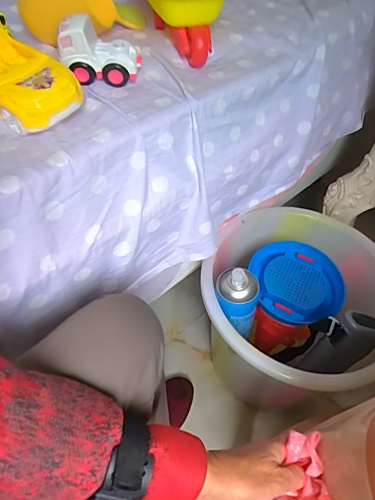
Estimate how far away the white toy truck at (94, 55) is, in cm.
43.9
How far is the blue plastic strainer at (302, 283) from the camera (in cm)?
62.0
